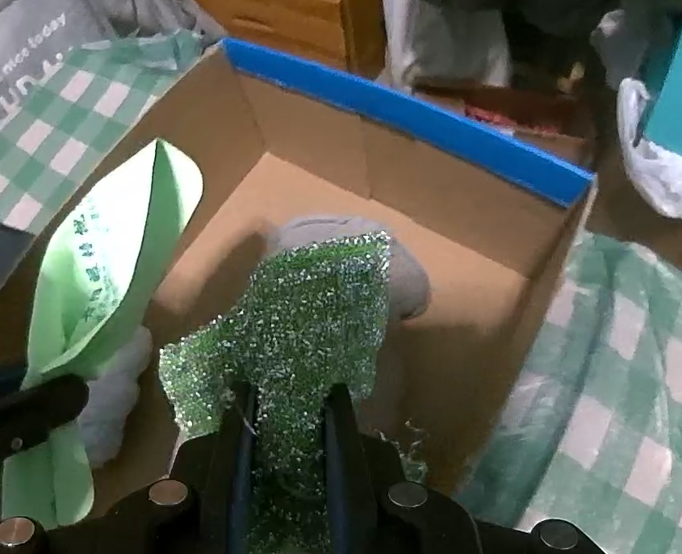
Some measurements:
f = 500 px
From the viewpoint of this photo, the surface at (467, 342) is 11 inches away.
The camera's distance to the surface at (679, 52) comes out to 13 inches.
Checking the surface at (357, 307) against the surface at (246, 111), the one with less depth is the surface at (357, 307).
